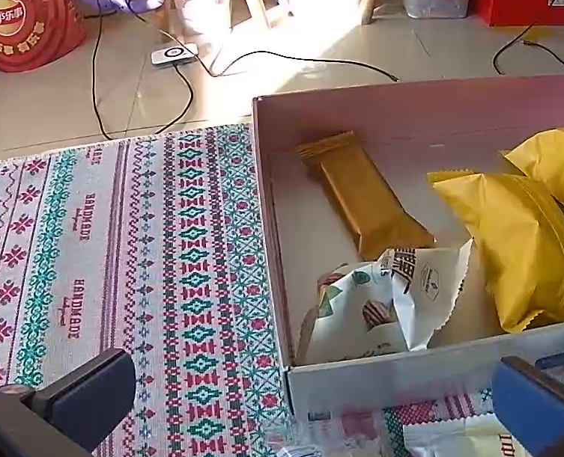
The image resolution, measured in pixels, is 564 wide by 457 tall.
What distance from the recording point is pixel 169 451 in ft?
0.77

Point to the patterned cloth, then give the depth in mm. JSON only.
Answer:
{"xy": [70, 256], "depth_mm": 316}

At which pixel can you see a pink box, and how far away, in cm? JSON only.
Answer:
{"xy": [437, 103], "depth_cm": 35.3}

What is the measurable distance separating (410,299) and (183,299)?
0.13 m

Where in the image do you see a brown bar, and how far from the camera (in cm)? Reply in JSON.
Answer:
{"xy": [365, 197], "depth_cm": 31.7}

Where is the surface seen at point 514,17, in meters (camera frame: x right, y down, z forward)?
(0.525, -0.484, 1.129)

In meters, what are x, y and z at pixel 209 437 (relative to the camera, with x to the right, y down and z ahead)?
(-0.034, 0.094, 0.238)

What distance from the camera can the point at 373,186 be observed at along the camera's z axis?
32.3cm

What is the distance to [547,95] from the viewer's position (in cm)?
35.3

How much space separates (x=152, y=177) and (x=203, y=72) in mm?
759

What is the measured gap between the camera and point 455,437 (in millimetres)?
213

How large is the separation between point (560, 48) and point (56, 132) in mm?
1063

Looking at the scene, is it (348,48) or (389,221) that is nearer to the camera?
(389,221)

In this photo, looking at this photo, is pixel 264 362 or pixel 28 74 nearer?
pixel 264 362

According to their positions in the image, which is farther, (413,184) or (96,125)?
(96,125)

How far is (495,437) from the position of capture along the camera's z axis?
20.9 centimetres

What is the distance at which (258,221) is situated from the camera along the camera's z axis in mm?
330

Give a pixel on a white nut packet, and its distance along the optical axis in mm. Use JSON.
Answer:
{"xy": [392, 301], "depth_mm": 229}

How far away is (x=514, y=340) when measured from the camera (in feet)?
0.69

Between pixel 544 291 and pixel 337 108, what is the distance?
181mm

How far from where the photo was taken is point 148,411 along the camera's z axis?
0.25 metres
